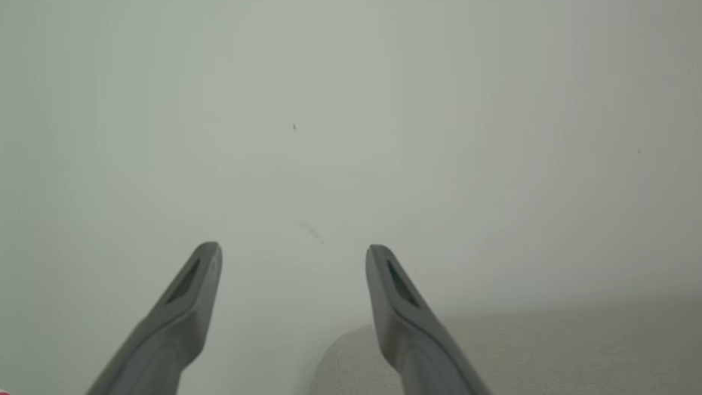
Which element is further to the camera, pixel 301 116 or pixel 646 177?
pixel 646 177

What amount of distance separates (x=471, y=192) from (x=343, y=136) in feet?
0.748

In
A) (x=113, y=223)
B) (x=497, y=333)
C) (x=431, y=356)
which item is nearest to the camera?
(x=431, y=356)

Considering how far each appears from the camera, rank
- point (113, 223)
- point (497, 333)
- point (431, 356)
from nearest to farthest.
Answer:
point (431, 356) → point (497, 333) → point (113, 223)

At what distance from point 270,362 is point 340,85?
48.7 centimetres

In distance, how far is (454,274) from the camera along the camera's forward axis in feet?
2.143

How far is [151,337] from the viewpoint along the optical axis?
0.068m

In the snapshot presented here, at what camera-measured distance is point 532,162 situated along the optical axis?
2.054 ft

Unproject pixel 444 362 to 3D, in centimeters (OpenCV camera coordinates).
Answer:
(1.8, 3.2, 7.1)

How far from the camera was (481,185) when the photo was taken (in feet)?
2.043

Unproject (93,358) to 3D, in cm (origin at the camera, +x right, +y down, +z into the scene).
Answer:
(-46.0, 28.7, 57.2)

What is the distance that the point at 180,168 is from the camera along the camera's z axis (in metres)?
0.535

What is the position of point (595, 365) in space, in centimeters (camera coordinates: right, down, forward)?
(24.7, 17.1, 38.8)

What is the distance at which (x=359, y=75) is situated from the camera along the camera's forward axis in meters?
0.554

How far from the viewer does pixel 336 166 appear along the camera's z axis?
0.578 meters

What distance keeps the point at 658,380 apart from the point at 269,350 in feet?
1.715

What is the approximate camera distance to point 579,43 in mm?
593

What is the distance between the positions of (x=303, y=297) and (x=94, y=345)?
383 mm

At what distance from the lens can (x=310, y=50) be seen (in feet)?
1.757

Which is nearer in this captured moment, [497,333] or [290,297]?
[497,333]

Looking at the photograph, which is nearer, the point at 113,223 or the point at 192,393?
the point at 113,223

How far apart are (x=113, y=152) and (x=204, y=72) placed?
18.1cm

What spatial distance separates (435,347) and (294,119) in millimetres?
509
